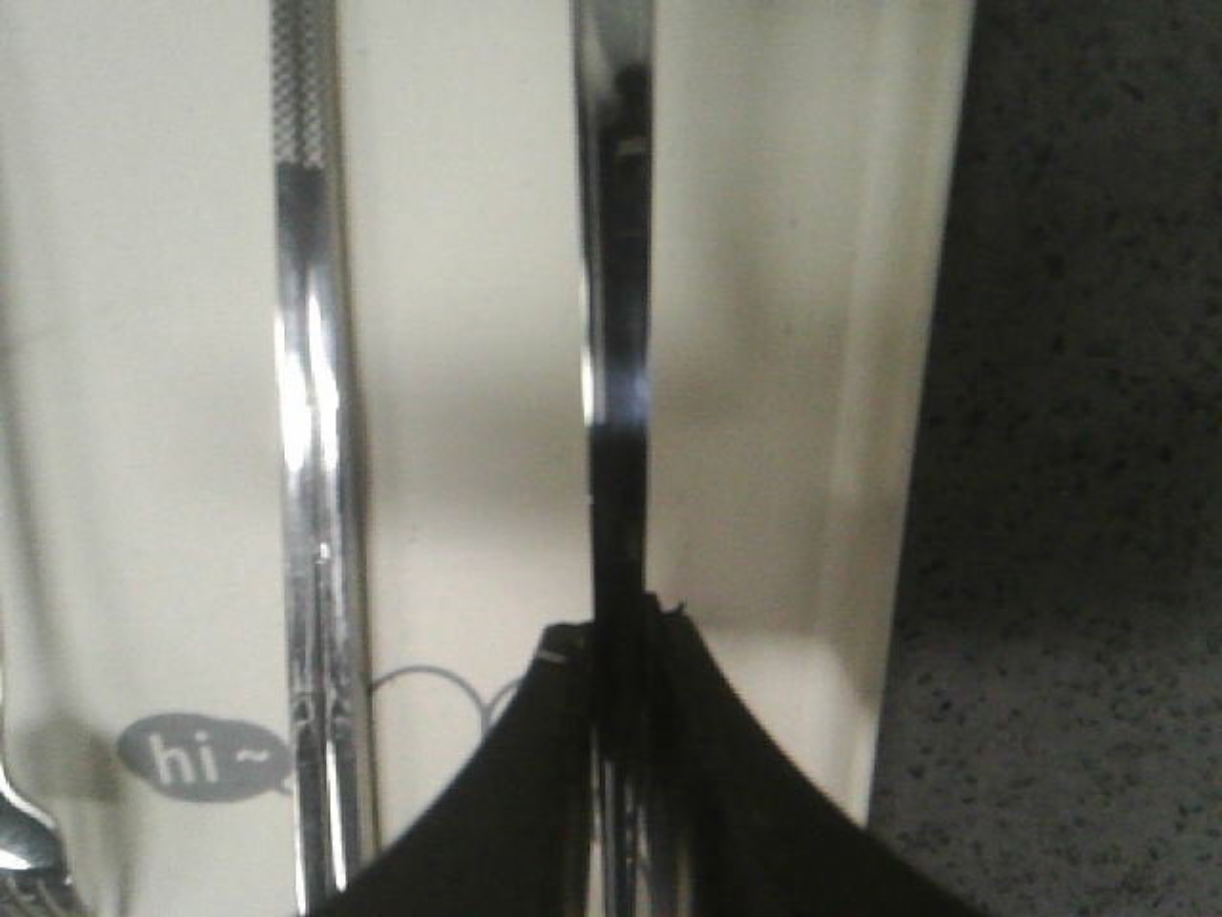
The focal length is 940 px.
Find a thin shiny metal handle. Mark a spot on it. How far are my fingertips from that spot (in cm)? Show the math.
Where the fingertips would meet: pixel (629, 694), depth ~ 11.7 cm
Thin shiny metal handle: pixel (325, 562), depth ~ 15.5 cm
Forward = object depth - fingertip depth = 15.5 - 11.7 = 3.8 cm
Right of the fingertips ~ -4.9 cm
Down from the fingertips ~ -1.1 cm
Straight-line distance = sqrt(forward**2 + right**2 + down**2) = sqrt(3.8**2 + (-4.9)**2 + (-1.1)**2) = 6.3 cm
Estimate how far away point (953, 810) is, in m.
0.160
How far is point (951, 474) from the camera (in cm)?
14.5
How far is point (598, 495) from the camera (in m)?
0.110
